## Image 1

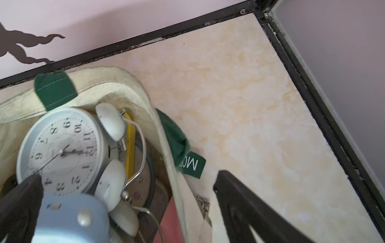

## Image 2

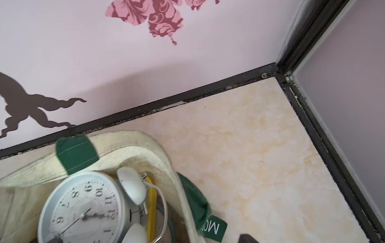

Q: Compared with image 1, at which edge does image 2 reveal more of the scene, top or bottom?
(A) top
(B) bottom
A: (A) top
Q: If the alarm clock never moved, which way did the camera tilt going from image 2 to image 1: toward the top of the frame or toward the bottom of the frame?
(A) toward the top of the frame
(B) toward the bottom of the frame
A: (B) toward the bottom of the frame
